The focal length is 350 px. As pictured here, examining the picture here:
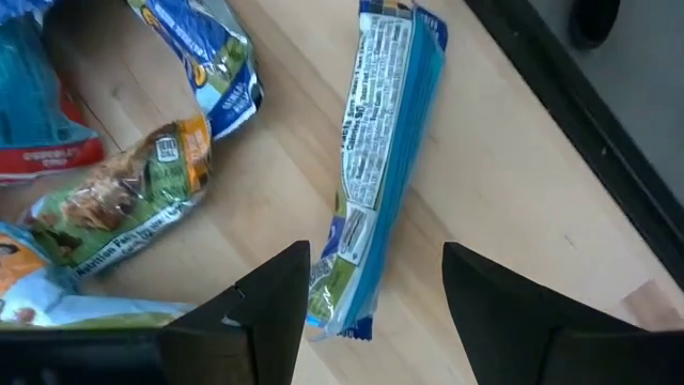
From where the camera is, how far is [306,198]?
0.146 m

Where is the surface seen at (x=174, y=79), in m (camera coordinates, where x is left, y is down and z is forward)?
(0.072, -0.049, 0.144)

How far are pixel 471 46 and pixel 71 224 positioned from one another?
0.174 m

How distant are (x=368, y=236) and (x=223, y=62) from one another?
0.078 m

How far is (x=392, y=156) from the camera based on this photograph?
12.1 centimetres

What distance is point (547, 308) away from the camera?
0.064m

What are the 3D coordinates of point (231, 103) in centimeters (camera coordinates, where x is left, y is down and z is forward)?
(4.3, -3.5, 13.1)

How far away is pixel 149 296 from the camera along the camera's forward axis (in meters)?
0.149

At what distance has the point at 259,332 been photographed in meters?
0.061

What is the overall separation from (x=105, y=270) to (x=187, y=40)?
0.103 meters

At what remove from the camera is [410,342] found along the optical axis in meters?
0.149

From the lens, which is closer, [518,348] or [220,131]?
[518,348]

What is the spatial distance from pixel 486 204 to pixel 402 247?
1.57 inches

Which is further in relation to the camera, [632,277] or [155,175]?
[632,277]

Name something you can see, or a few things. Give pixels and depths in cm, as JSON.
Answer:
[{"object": "blue bar", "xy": [381, 160], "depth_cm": 12.1}, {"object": "bench", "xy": [502, 193], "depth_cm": 14.5}]

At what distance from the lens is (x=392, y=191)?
121mm

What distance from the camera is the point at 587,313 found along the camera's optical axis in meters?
0.062

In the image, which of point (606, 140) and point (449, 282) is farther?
point (606, 140)
